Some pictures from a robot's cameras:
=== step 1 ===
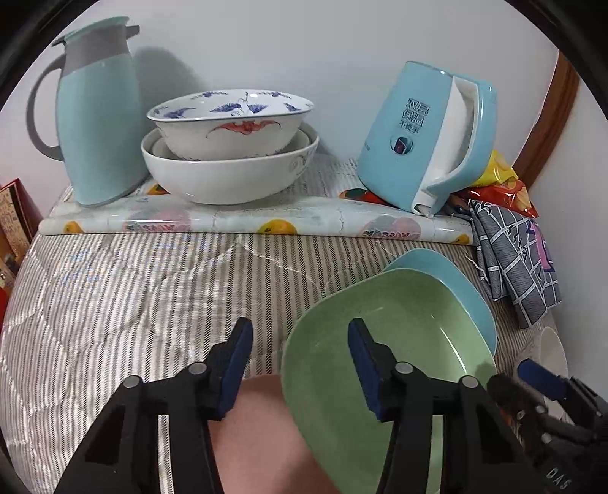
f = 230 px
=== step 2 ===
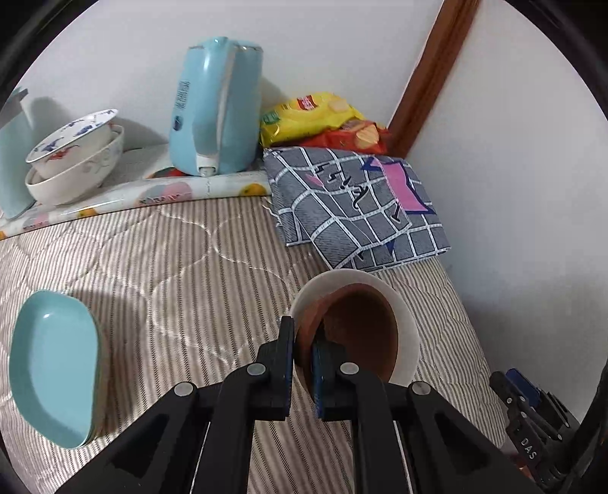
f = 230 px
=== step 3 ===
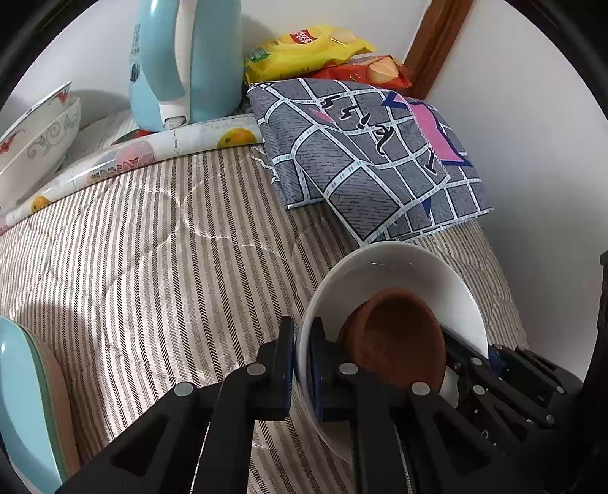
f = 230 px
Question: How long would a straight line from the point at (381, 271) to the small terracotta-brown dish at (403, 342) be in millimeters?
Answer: 46 millimetres

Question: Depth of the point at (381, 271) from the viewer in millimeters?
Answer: 130 millimetres

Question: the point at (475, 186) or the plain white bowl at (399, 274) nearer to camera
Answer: The plain white bowl at (399, 274)

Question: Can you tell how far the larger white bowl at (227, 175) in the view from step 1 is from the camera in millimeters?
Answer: 168 millimetres

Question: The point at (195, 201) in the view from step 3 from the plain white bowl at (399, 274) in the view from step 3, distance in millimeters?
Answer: 165 millimetres

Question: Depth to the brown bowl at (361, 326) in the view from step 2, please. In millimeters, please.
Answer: 133 millimetres

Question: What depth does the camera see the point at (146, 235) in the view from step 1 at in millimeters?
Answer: 202 millimetres

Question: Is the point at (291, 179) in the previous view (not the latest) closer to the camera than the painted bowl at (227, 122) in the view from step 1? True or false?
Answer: False

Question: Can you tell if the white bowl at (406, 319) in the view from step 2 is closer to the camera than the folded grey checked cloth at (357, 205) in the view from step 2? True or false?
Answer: True

